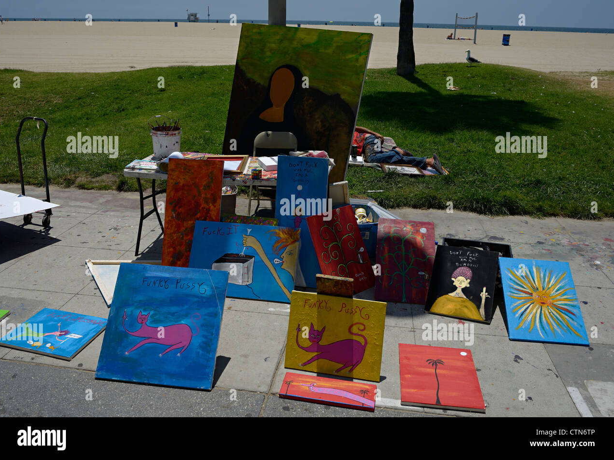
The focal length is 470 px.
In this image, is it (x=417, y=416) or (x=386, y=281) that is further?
(x=386, y=281)

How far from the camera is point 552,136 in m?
10.7

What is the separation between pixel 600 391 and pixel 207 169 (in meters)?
4.07

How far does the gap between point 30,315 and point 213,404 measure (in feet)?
7.20

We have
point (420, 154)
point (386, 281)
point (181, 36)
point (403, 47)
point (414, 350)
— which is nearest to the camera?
point (414, 350)

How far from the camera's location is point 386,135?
10.7 meters

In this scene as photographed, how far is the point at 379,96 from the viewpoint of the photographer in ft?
45.7

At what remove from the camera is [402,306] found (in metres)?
4.65

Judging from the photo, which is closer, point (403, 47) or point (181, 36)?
point (403, 47)

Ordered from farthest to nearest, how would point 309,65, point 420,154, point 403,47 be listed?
point 403,47, point 420,154, point 309,65

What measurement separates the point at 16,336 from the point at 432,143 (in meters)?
8.60

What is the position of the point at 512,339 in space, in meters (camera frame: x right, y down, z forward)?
(1.80, 0.96, 4.12)

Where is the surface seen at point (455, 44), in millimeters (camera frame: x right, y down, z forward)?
(13087, -16282, 41247)

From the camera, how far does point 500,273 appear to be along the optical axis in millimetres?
4758

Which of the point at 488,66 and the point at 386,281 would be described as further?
the point at 488,66

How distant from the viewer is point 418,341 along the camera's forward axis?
4065mm

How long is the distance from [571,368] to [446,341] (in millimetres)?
965

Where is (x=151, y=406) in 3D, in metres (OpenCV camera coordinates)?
(-1.09, 1.23, 3.28)

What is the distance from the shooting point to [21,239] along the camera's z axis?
601 centimetres

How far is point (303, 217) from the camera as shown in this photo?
4980 mm

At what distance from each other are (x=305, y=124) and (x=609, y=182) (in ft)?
18.1

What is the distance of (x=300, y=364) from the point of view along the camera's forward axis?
3.73 meters
